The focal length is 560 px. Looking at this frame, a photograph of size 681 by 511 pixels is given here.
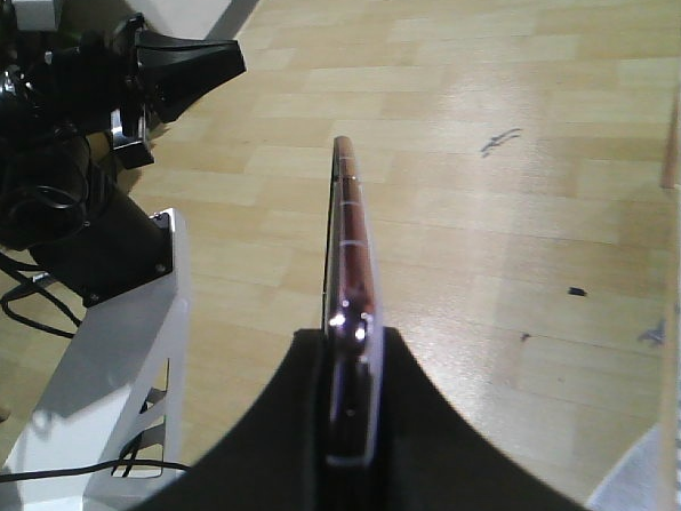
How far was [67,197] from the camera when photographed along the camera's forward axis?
437 millimetres

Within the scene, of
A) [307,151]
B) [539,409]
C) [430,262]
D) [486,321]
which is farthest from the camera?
[307,151]

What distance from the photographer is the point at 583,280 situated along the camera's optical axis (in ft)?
4.089

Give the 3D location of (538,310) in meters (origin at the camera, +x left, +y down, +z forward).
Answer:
(-0.433, 0.119, 1.239)

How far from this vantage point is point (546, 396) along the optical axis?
1.137 meters

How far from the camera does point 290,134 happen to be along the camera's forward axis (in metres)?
1.826

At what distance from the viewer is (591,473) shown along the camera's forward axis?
1.041 metres

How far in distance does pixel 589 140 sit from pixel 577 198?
196mm

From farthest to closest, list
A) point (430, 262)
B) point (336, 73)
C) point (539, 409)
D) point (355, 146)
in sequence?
point (336, 73) > point (355, 146) > point (430, 262) > point (539, 409)

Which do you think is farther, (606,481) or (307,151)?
(307,151)

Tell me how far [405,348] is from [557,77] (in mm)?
1717

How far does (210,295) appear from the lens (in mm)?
1550

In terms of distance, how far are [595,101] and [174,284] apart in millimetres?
1358

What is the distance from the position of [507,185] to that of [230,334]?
80.8 cm

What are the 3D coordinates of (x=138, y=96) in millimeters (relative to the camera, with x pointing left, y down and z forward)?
(139, -110, 392)

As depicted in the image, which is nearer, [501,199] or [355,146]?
[501,199]

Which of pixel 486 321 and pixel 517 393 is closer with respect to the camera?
pixel 517 393

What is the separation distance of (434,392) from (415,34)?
2.012 m

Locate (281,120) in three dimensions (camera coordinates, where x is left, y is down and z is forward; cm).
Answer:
(19.5, -45.2, 188.1)

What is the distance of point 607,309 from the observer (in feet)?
3.925

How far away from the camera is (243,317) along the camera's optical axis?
147.7 cm

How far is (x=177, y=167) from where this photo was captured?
1.902 metres

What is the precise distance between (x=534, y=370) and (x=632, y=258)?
34.1 centimetres
